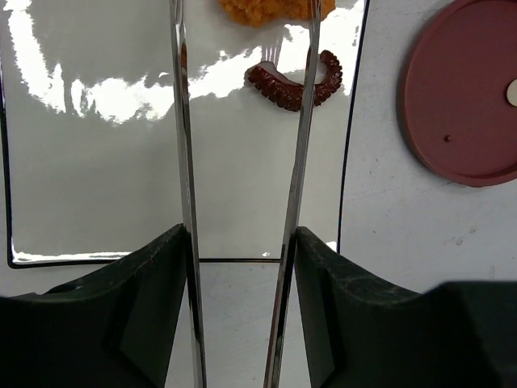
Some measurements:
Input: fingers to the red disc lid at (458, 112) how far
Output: Approx. 209 mm.
